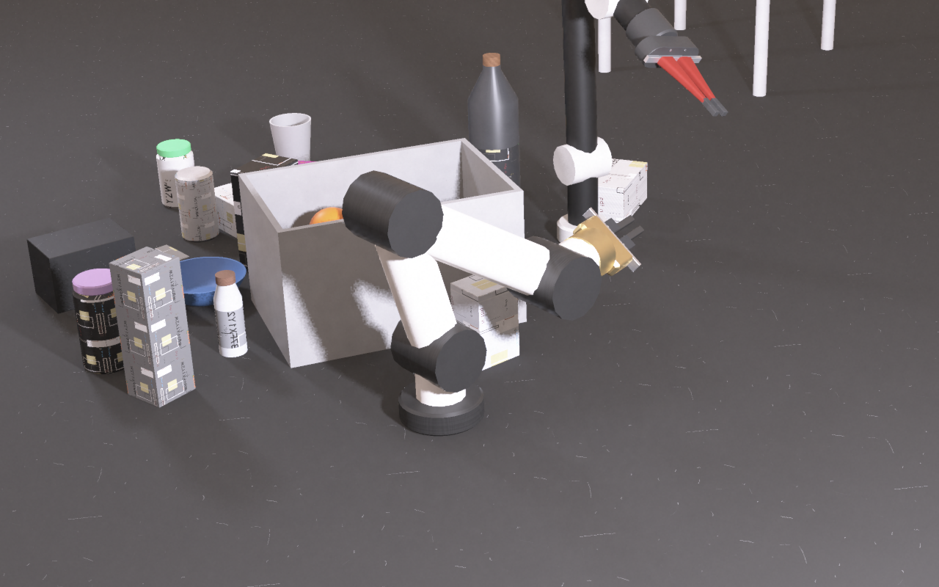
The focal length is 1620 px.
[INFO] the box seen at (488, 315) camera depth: 2.37 meters
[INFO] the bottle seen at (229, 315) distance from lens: 2.44 meters
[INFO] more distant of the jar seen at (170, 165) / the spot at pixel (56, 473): The jar seen at (170, 165)
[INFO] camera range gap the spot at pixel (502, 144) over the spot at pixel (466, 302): 0.42 meters
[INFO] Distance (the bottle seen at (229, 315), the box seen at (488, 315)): 0.39 meters
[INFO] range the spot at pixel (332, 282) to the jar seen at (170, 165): 0.72 meters
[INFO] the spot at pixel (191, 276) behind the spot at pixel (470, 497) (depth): 0.62 meters
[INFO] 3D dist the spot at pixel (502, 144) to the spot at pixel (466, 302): 0.51 meters
